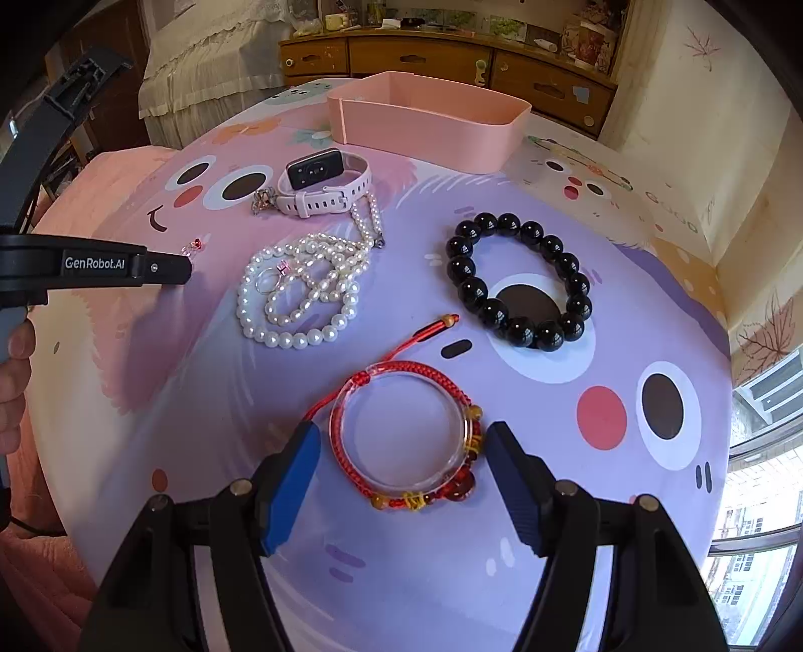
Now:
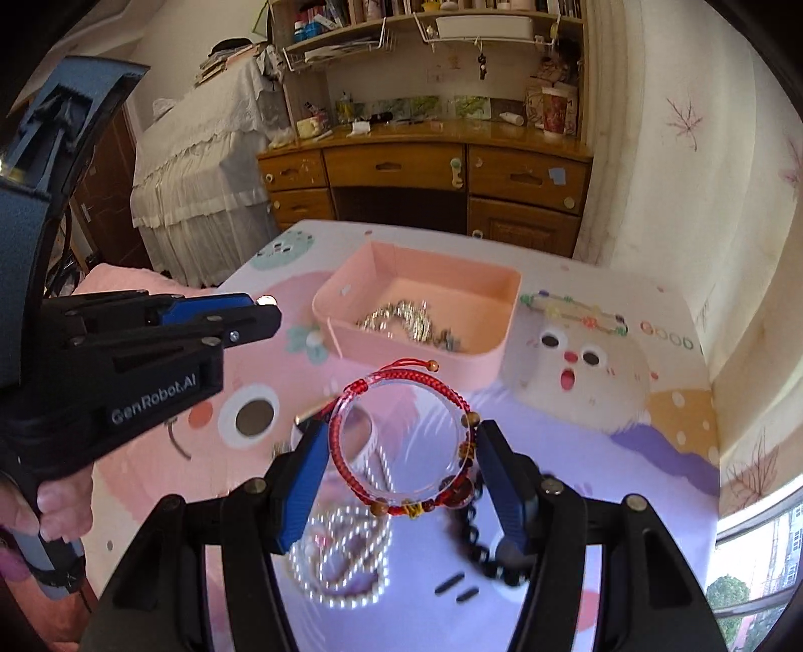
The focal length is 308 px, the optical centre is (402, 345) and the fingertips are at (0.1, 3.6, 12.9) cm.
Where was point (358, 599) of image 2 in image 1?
[311, 335]
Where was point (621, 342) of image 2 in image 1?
[625, 193]
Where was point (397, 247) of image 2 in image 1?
[415, 76]
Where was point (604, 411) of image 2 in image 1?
[608, 225]
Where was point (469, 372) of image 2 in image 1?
[471, 148]
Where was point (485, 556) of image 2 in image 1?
[481, 293]
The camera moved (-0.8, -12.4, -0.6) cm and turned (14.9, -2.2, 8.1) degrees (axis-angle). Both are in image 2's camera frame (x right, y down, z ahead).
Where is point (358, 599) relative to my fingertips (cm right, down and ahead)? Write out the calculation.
In image 1: (311, 335)
Lens distortion: too large to triangulate
Depth ≈ 14.5 cm
Right of the camera ≈ -2.8 cm
Down from the camera ≈ 16.2 cm
Offset = (right, down, depth) - fingertips = (-2.8, 16.2, 14.5) - (0.1, 3.6, 12.9) = (-2.9, 12.6, 1.6) cm
If I closed now, would that point be between the fingertips? no
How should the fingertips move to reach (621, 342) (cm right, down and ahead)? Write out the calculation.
In image 1: (625, 193)
Lens distortion: too large to triangulate
Depth ≈ 26.1 cm
Right of the camera ≈ 22.7 cm
Down from the camera ≈ -0.3 cm
Offset = (right, down, depth) - fingertips = (22.7, -0.3, 26.1) - (0.1, 3.6, 12.9) = (22.6, -3.9, 13.2) cm
If I closed now, would that point be between the fingertips? no
